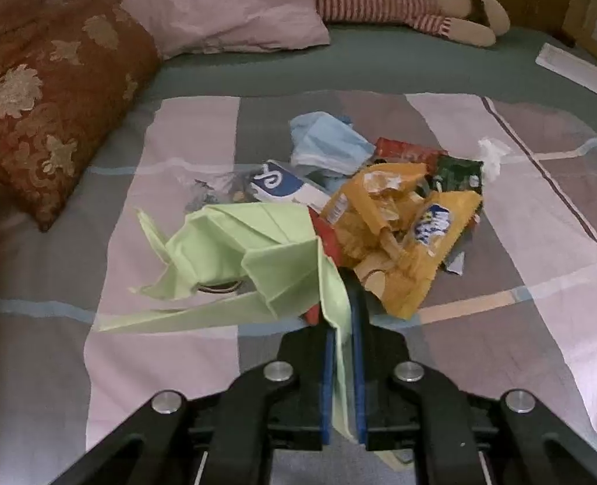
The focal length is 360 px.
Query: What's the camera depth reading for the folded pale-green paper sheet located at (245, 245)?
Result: 0.118m from the camera.
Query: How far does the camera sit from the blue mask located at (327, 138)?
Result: Somewhere near 0.334m.
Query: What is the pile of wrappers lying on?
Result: The wrappers are lying on a plaid cloth spread over a bed.
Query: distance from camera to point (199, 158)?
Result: Somewhere near 0.420m.
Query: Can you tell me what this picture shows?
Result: A black gripper holds a crumpled, folded piece of pale-green material above a bed with a pile of wrappers and other litter on it.
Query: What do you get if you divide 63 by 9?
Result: It's 7.
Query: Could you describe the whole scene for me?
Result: A dark two-jawed gripper reaches in from the bottom and holds a light-green folded piece over a bed with a grey, pink and blue plaid cover. Behind it is a small heap of yellow, red and green wrappers with a light-blue face mask. Pillows and the striped legs of what looks like a soft toy are at the far end.
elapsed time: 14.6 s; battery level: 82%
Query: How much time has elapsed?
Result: The elapsed time is 14.6 s.
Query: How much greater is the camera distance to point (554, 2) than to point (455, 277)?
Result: Roughly 0.737m farther from the camera.
